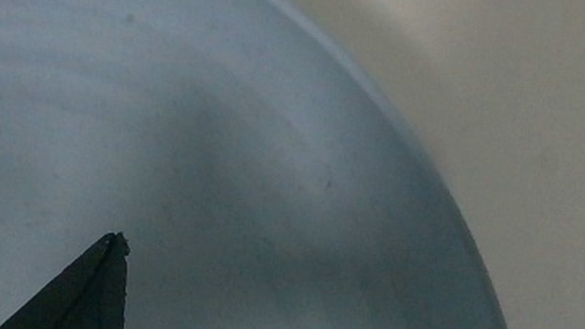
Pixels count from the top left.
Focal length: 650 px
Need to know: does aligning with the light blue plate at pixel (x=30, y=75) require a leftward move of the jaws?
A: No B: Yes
B: Yes
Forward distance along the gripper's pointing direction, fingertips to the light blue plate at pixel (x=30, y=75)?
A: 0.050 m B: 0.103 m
A: 0.050 m
